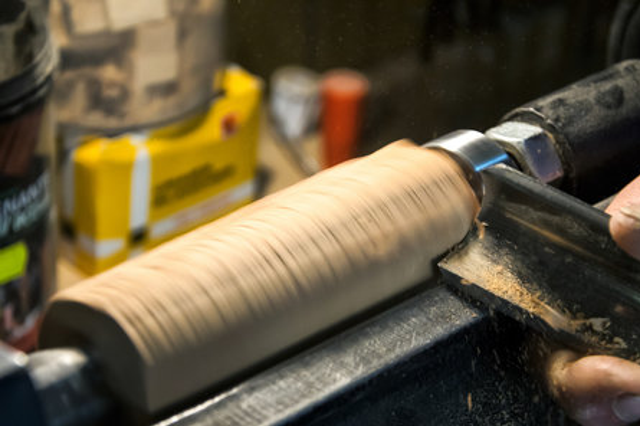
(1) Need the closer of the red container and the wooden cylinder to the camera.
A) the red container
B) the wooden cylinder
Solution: B
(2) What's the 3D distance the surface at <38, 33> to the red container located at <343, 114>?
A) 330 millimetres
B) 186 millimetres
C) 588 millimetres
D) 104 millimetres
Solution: A
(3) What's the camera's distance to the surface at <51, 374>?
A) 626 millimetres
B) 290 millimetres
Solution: B
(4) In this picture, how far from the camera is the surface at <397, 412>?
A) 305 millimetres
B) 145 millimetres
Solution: A
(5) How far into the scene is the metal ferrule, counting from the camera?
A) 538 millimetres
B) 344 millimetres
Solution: B
